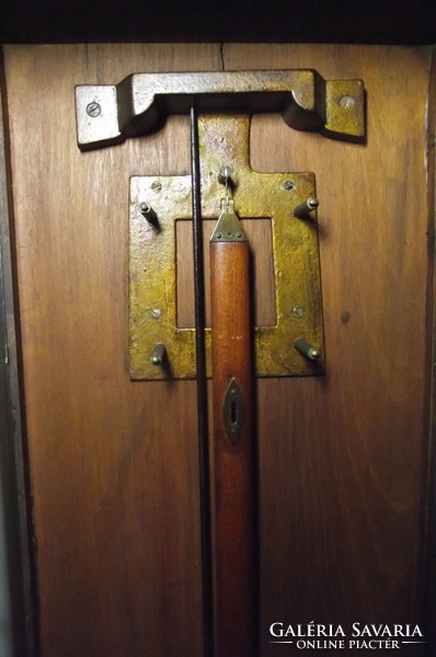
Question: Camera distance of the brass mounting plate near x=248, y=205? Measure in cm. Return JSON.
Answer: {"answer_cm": 32.7}

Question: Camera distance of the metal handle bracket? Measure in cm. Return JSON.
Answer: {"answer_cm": 31.2}

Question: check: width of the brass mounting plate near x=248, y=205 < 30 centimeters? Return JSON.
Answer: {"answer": true}

